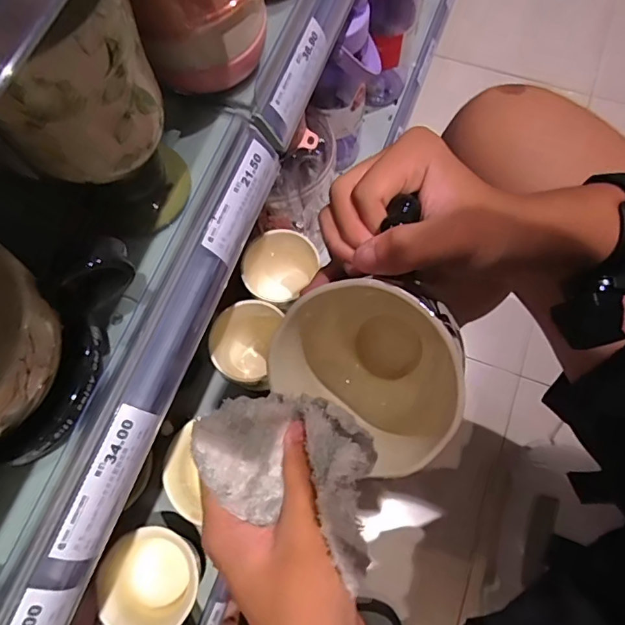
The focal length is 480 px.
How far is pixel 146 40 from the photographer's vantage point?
0.298 metres

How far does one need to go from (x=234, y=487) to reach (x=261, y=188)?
21.7 centimetres

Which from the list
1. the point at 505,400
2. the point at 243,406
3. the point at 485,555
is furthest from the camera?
the point at 505,400

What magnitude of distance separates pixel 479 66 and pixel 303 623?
3.582ft

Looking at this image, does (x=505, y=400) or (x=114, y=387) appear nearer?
(x=114, y=387)

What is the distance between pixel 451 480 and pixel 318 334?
0.544m

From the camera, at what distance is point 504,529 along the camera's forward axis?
68.9 centimetres

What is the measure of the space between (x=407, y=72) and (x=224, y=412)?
27.81 inches

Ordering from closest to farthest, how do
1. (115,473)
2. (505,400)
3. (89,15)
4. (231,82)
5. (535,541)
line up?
(89,15), (115,473), (231,82), (535,541), (505,400)

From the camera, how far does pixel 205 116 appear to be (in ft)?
1.148

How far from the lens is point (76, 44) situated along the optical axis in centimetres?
18.7

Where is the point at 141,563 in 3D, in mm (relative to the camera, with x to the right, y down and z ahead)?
(-188, 275, 531)

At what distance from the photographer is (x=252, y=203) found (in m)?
0.353

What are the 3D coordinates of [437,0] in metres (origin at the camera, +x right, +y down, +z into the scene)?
(0.218, -0.542, 0.840)

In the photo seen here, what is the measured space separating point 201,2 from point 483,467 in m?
0.710

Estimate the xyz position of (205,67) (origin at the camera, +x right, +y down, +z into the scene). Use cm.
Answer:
(-7.2, -16.5, 32.6)

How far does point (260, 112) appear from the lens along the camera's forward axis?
13.87 inches

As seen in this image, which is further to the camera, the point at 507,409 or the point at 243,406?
the point at 507,409

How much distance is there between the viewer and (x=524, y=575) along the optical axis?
1.995ft

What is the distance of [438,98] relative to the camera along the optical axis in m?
1.113

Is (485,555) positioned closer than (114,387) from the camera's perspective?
No

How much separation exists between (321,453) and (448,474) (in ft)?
1.931

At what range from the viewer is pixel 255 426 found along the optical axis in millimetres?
248
